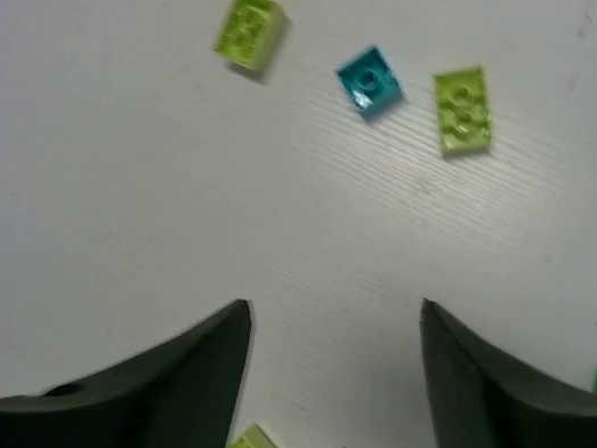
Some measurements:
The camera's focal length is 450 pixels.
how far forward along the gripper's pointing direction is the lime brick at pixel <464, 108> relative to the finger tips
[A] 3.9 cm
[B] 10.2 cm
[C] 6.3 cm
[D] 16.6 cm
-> D
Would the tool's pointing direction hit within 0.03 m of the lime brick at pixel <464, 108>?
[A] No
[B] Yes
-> A
